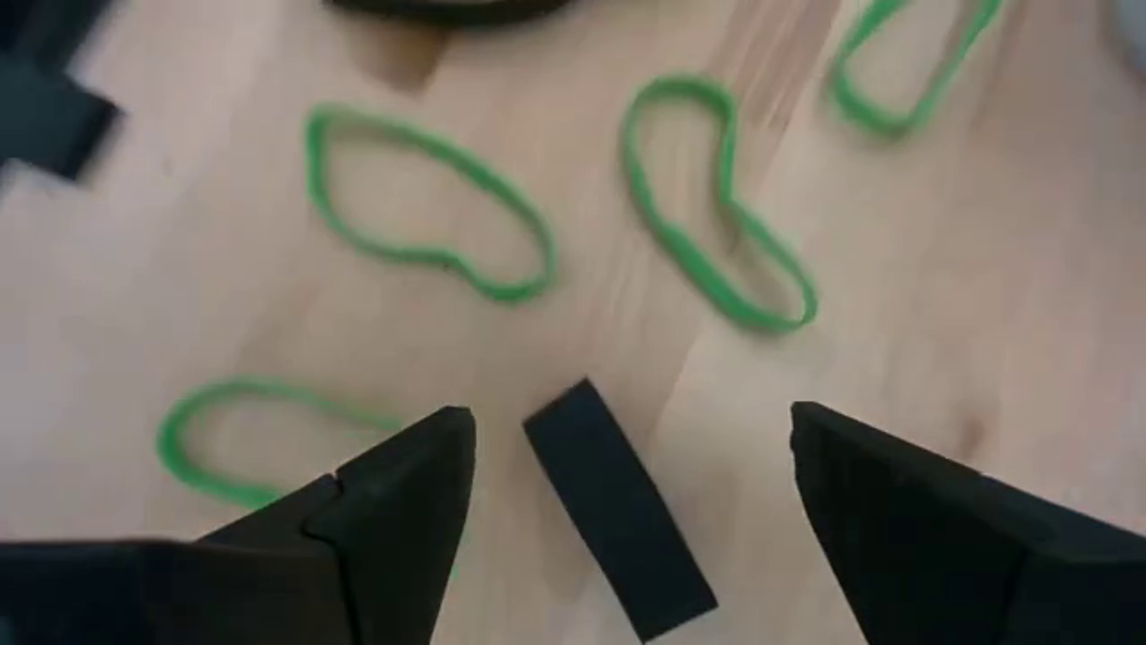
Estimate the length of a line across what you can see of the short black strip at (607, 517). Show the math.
Actual size ≈ 2.2 cm
Edges: (580, 533), (658, 489)
Size in pixels = √((658 - 580)² + (533 - 489)²) = 90 px
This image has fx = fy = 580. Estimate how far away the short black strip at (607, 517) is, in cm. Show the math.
Distance = focal length · actual size / size in pixels = 580 · 2.2 / 90 = 14.2 cm
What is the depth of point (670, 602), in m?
0.14
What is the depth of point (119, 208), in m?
0.15
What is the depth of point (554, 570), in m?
0.14
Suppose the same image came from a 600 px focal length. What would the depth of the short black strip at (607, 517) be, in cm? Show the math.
Distance = focal length · actual size / size in pixels = 600 · 2.2 / 90 = 14.7 cm
